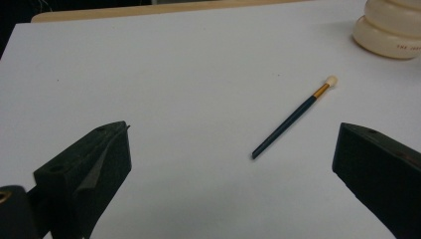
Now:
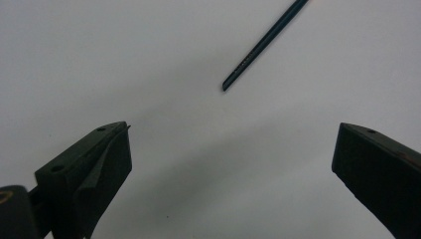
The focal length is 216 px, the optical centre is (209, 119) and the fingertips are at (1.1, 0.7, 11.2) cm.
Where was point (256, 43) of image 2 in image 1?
[278, 125]
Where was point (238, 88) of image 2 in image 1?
[266, 158]
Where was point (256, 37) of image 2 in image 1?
[278, 122]
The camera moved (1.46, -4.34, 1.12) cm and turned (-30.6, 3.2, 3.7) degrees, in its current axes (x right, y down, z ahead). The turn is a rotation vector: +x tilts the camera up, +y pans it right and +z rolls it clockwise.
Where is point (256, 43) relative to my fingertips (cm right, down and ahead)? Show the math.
Same point in image 1: (278, 125)
Lens distortion: small
Without the rotation = (278, 125) rotated by (30.6, -3.2, -3.7) degrees = (270, -5)
Shift in y = -5 - 43 = -48 px
Pixels from centre = -5 - 119 = -124 px
Depth = (focal length * move down - pixels from centre * move ahead) / shift = (216 * (-4.34) - (-124) * 1.12) / (-48) = (-937.44 - (-138.88)) / (-48) = -798.56 / (-48) = 16.6 cm
Right of the camera = (x - centre x) * depth / focal length = (256 - 209) * 16.6 / 216 = 3.6 cm
Down from the camera = (y - centre y) * depth / focal length = (43 - 119) * 16.6 / 216 = -5.8 cm
From the fingertips = (right, down, depth) - fingertips = (3.6, -5.8, 16.6) - (1.1, 0.7, 11.2) = (2.5, -6.5, 5.4) cm
Between the fingers? no
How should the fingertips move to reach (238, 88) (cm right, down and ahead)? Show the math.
Same point in image 1: (266, 158)
Lens distortion: small
Without the rotation = (266, 158) rotated by (30.6, -3.2, -3.7) degrees = (254, 35)
Shift in y = 35 - 88 = -53 px
Pixels from centre = 35 - 119 = -84 px
Depth = (focal length * move down - pixels from centre * move ahead) / shift = (216 * (-4.34) - (-84) * 1.12) / (-53) = (-937.44 - (-94.08)) / (-53) = -843.36 / (-53) = 15.9 cm
Right of the camera = (x - centre x) * depth / focal length = (238 - 209) * 15.9 / 216 = 2.1 cm
Down from the camera = (y - centre y) * depth / focal length = (88 - 119) * 15.9 / 216 = -2.3 cm
From the fingertips = (right, down, depth) - fingertips = (2.1, -2.3, 15.9) - (1.1, 0.7, 11.2) = (1.0, -3.0, 4.7) cm
Between the fingers? no
